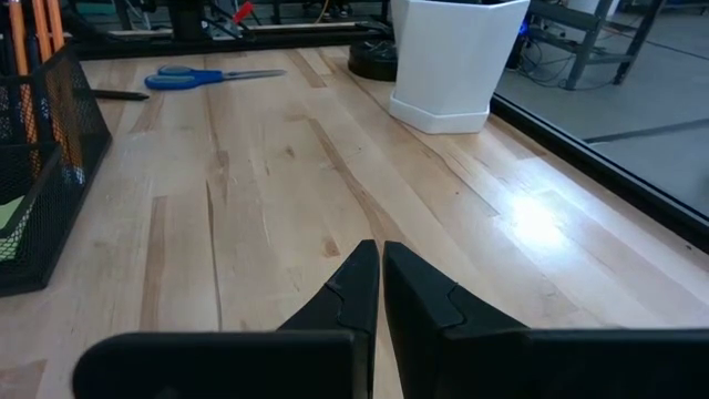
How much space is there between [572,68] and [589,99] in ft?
1.158

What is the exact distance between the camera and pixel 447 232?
282 millimetres

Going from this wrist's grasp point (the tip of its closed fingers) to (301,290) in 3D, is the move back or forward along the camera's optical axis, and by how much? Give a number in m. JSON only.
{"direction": "forward", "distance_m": 0.123}

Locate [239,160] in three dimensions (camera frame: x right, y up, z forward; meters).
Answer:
(-0.112, 0.037, 0.356)

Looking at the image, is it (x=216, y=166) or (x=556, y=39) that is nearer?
(x=216, y=166)

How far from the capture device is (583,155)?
362 mm

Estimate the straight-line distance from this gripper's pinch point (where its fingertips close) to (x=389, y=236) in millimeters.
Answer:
168

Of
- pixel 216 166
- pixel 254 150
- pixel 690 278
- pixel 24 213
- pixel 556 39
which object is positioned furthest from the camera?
pixel 556 39

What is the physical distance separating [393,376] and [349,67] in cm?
50.2

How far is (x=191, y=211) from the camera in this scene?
29.1cm

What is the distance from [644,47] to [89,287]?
4880mm

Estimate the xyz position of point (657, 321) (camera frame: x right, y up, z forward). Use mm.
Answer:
(189, -77, 221)

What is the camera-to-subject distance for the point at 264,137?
39.3cm

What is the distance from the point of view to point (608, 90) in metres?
2.605

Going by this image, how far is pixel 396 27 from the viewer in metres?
0.396

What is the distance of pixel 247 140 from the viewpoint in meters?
0.387

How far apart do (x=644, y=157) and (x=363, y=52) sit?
1.947 m

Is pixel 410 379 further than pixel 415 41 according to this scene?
No

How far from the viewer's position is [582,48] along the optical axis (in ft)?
8.539

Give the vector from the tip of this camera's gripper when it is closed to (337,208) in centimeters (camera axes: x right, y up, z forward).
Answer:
(-2.3, 0.9, 19.2)

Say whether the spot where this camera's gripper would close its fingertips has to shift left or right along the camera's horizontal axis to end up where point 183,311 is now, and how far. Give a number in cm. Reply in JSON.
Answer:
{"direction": "left", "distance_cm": 11.3}

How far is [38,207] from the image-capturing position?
0.740 feet

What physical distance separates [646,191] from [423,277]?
1.097 ft

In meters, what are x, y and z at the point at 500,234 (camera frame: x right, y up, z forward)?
(0.116, -0.029, 0.283)

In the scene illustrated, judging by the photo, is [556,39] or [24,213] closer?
[24,213]

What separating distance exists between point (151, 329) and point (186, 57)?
1.759 feet

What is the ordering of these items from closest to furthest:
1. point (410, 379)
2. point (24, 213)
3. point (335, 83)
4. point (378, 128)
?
1. point (410, 379)
2. point (24, 213)
3. point (378, 128)
4. point (335, 83)
